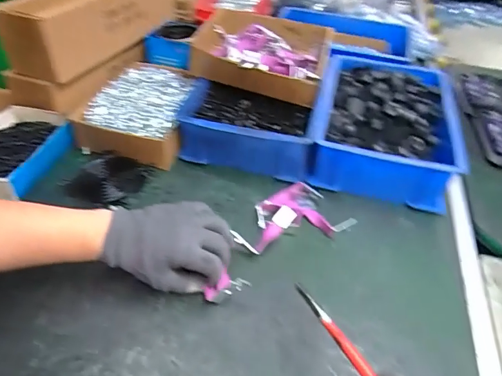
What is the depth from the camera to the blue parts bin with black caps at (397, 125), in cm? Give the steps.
Edge pixels: (310, 135), (462, 135)
Real span across the view ≈ 25.1 cm
Apparent span = 462 − 310 = 152 px
Focal length ≈ 400 px
Distance = focal length × real span ÷ apparent span = 400 × 25.1 ÷ 152 = 66.1 cm
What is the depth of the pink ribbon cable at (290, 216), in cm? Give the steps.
Edge pixels: (243, 248), (354, 219)
Real span across the view ≈ 15.4 cm
Apparent span = √((354 − 243)² + (248 − 219)²) = 115 px
Distance = focal length × real span ÷ apparent span = 400 × 15.4 ÷ 115 = 53.6 cm
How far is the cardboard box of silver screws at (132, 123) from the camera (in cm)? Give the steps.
Edge pixels: (71, 118), (178, 142)
Real span across the view ≈ 18.3 cm
Apparent span = √((178 − 71)² + (142 − 118)²) = 110 px
Distance = focal length × real span ÷ apparent span = 400 × 18.3 ÷ 110 = 66.5 cm
